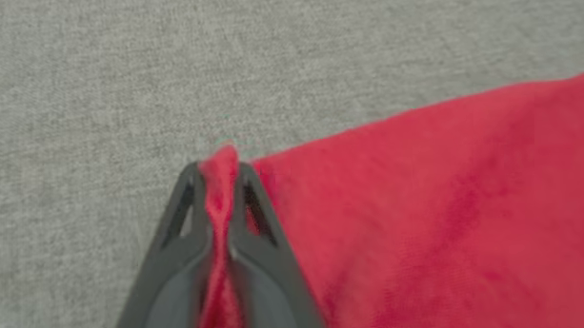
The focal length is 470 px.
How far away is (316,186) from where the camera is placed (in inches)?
4.27

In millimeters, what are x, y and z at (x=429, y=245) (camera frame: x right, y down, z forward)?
(28, 17, 102)

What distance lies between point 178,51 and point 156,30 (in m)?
0.012

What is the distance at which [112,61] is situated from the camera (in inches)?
5.04

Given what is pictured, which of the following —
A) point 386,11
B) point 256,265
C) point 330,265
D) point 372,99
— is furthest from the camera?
point 386,11

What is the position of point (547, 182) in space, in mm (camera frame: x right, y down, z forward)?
(57, 4, 113)

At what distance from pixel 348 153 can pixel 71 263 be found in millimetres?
67

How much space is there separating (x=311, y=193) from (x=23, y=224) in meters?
0.065

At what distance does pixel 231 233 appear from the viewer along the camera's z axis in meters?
0.082

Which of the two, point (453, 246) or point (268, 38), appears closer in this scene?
point (453, 246)

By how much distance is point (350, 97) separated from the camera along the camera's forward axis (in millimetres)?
127

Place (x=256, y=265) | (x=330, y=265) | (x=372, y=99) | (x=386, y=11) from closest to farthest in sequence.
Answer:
1. (x=256, y=265)
2. (x=330, y=265)
3. (x=372, y=99)
4. (x=386, y=11)

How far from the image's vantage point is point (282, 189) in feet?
0.352

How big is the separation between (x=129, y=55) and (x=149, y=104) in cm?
2.0

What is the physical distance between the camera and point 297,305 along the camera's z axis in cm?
7.0

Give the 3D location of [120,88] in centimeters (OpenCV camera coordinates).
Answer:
(-4.7, -2.1, 12.3)

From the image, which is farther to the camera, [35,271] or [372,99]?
[372,99]

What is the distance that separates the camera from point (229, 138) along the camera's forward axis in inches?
4.59

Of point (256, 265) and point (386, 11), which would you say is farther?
point (386, 11)

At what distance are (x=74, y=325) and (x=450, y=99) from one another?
0.105m

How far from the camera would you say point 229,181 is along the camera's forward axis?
0.097m

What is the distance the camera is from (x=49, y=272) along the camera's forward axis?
0.094 m

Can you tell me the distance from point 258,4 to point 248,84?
0.116ft
